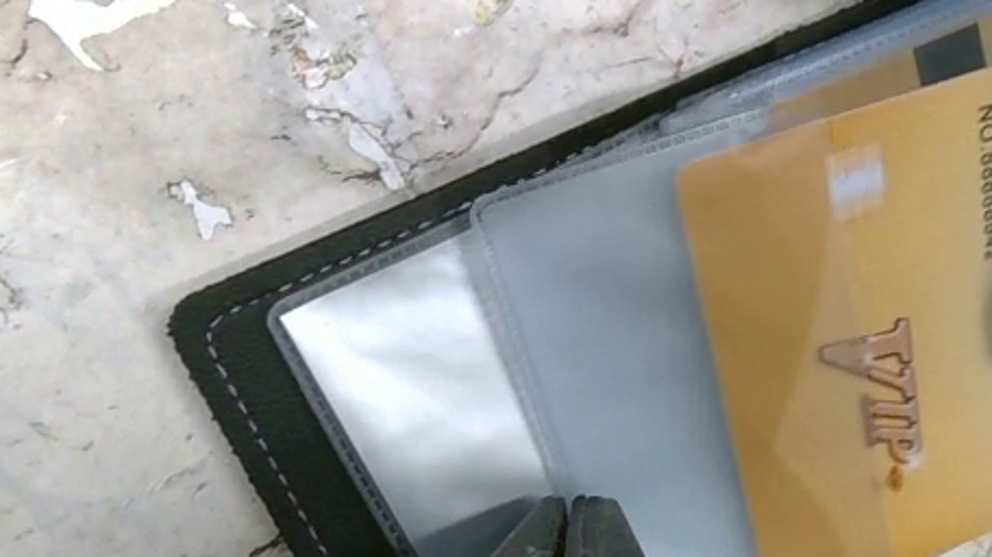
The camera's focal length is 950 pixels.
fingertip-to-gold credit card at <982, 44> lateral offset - 68 millimeters to the right.
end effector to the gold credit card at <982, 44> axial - 61 millimeters.
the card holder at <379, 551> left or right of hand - Left.
